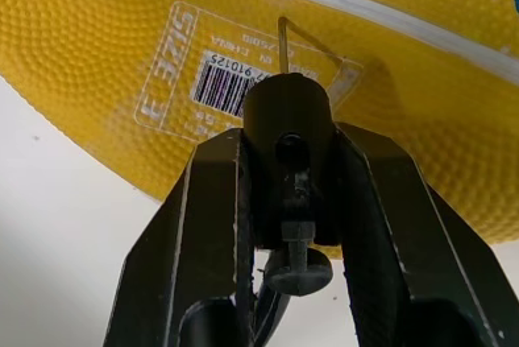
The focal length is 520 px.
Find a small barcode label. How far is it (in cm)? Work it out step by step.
Position in the image: (224, 82)
Edge pixels: (220, 111), (237, 61)
Span in the image = sqrt((237 - 220)**2 + (111 - 61)**2) = 53 px
Actual span ~ 1.3 cm
Distance from the camera = focal length * actual span / span in the image = 520 * 1.3 / 53 = 12.8 cm
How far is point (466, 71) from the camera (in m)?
0.100
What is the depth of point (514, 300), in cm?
6.1
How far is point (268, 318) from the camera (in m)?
0.101
